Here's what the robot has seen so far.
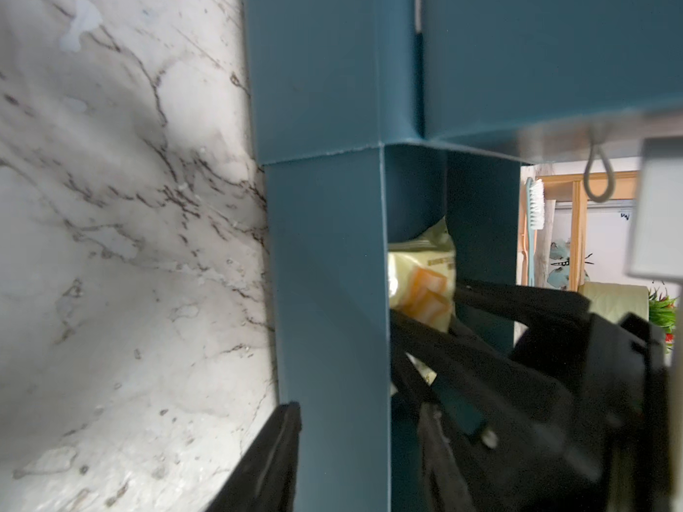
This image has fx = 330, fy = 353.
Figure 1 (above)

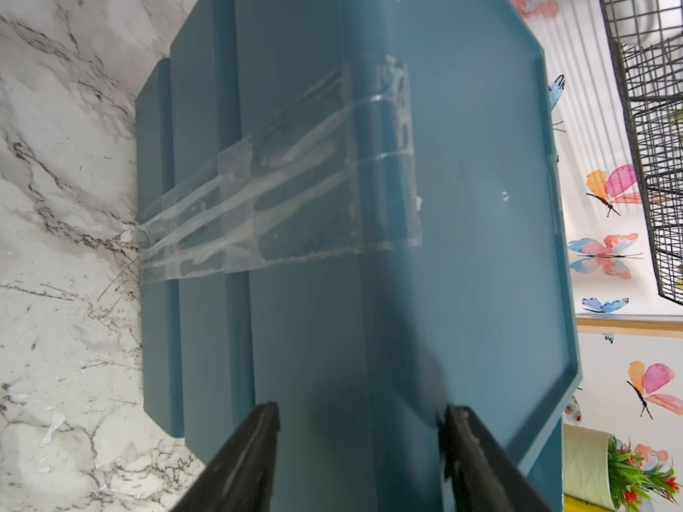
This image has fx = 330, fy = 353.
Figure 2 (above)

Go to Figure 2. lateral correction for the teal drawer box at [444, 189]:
right
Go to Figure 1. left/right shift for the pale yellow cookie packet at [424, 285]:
right 3.1 cm
